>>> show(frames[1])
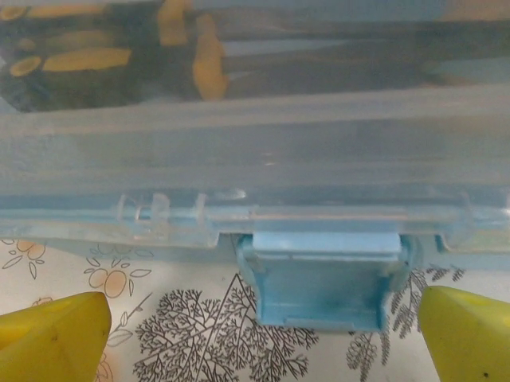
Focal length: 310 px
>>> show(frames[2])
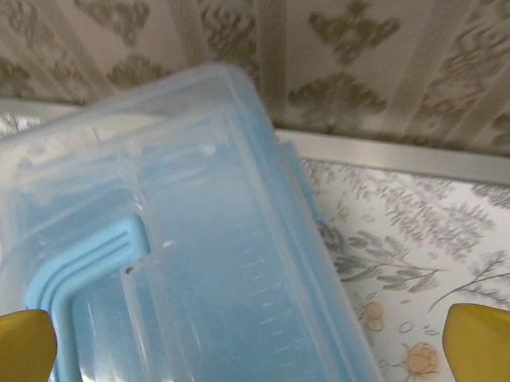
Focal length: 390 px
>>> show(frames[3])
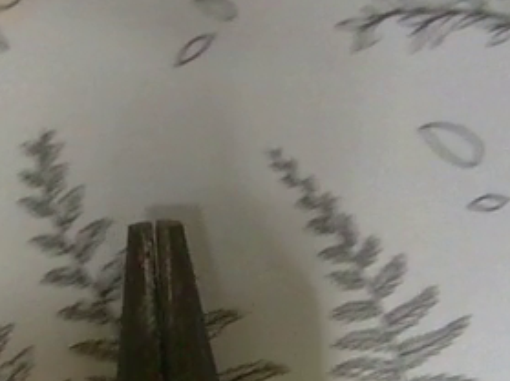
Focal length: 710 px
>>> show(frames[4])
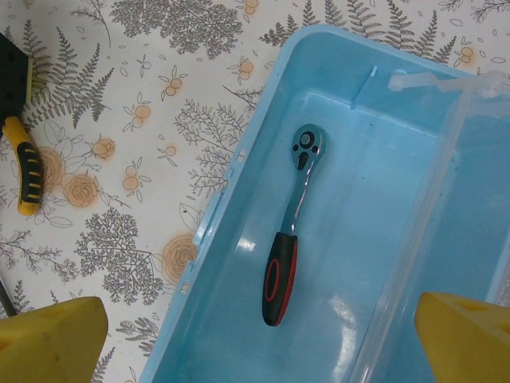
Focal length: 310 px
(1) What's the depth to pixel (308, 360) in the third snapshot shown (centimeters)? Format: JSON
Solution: {"estimate_cm": 9.5}
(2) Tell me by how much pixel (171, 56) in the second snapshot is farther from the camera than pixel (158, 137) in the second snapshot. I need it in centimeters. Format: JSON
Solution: {"estimate_cm": 9.3}
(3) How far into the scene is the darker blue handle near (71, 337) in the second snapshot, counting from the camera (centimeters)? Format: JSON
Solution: {"estimate_cm": 14.7}
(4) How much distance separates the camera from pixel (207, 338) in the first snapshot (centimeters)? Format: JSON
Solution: {"estimate_cm": 13.1}
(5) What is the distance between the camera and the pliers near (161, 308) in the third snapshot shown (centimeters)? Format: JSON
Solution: {"estimate_cm": 8.3}
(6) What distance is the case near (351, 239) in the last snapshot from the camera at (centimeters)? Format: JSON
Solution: {"estimate_cm": 23.7}
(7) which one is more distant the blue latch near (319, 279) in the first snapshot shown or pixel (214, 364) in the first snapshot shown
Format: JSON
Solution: {"estimate": "pixel (214, 364) in the first snapshot shown"}
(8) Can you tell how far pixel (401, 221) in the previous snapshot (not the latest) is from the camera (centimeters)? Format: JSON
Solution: {"estimate_cm": 9.3}
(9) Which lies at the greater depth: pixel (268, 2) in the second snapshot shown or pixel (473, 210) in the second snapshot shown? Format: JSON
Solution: {"estimate": "pixel (473, 210) in the second snapshot shown"}
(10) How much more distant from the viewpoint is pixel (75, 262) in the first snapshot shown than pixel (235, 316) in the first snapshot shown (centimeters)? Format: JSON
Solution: {"estimate_cm": 2.3}
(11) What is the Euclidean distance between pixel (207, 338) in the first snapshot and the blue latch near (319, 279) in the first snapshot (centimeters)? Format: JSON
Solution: {"estimate_cm": 8.3}
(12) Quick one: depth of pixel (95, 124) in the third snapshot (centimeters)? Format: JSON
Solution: {"estimate_cm": 8.5}
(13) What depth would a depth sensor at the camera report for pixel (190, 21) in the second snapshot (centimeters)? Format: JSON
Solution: {"estimate_cm": 22.6}
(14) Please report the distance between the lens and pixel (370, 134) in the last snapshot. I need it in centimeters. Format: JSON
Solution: {"estimate_cm": 24.5}
